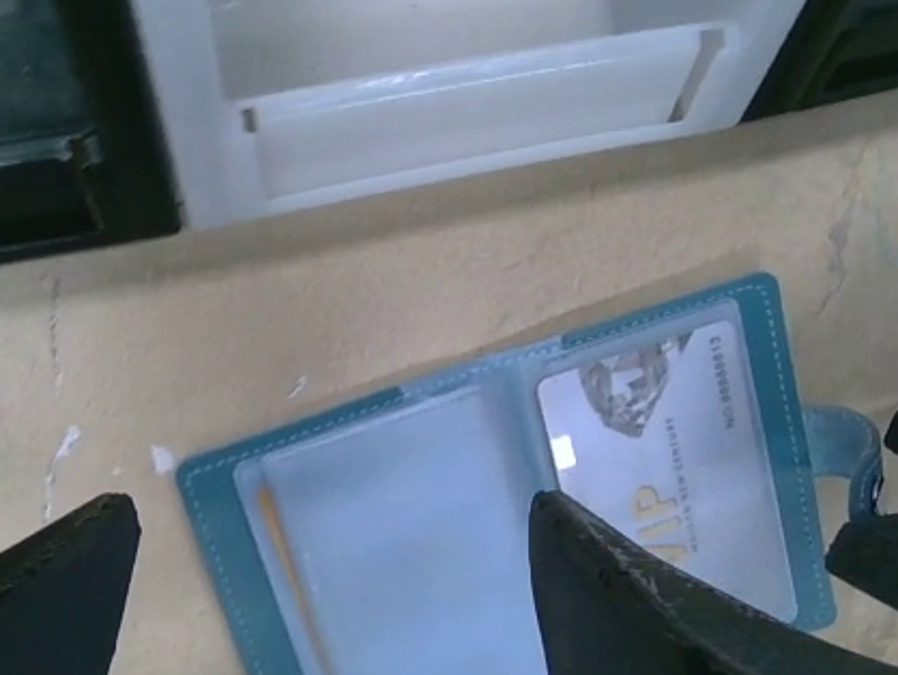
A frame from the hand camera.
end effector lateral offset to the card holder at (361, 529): Right: 5 mm.
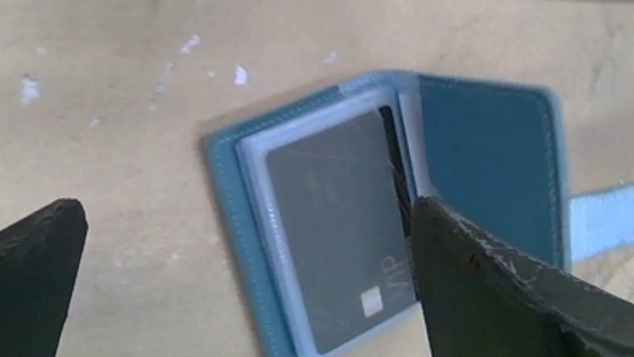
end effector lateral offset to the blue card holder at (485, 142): Right: 79 mm.
